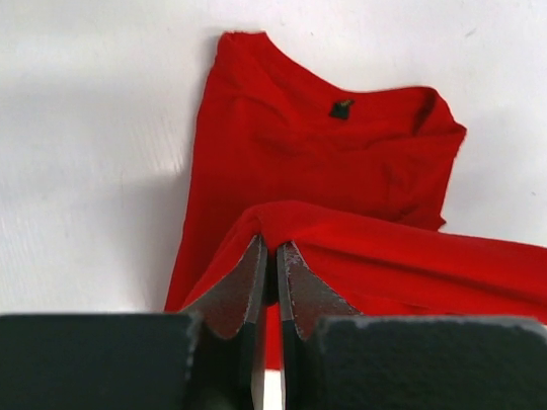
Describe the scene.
A red garment, which looks like a t-shirt, lies partly folded on a white surface. A dark two-fingered gripper at the bottom of the view is pinching part of the fabric, and a small dark tag shows near the neckline.
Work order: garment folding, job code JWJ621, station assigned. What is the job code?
JWJ621
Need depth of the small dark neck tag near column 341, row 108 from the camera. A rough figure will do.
By my estimate, the small dark neck tag near column 341, row 108 is 12 inches from the camera.
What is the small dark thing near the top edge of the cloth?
It looks like a neck tag on the red garment.
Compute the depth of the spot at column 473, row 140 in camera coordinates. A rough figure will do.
The spot at column 473, row 140 lies at roughly 13 inches from the camera.
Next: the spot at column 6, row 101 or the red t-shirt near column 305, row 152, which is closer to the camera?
Of the spot at column 6, row 101 and the red t-shirt near column 305, row 152, the one in front from the camera's view is the spot at column 6, row 101.
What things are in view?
Red garment, dark gripper, white surface
